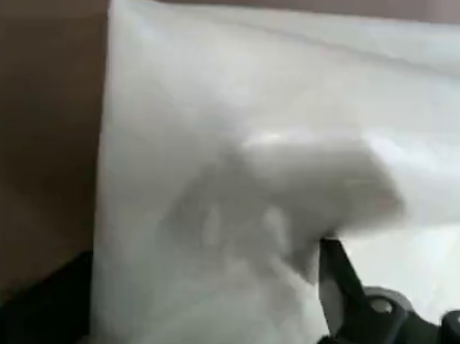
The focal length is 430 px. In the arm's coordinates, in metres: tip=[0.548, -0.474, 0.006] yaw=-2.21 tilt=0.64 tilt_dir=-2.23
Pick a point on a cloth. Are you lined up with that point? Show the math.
Cloth: at (324, 127)
Spot straight below the gripper: (214, 250)
Offset right in the picture ≈ 0.014 m
Offset up in the picture ≈ 0.050 m
Picture right, in the arm's axes = (cos(yaw), sin(yaw)) = (cos(-2.21), sin(-2.21)) = (-0.597, -0.803)
Picture up, in the arm's axes = (-sin(yaw), cos(yaw)) = (0.803, -0.597)
Move = offset right * picture right + offset up * picture up = 0.014 * (-0.597, -0.803) + 0.050 * (0.803, -0.597) = (0.032, -0.041) m
Target = tip + move = (0.548, -0.474) + (0.032, -0.041) = (0.580, -0.515) m
Distance to move = sqrt(0.032^2 + (-0.041)^2) = 0.052 m
Lined up (within 0.02 m)? 0.052 >= 0.02, so no
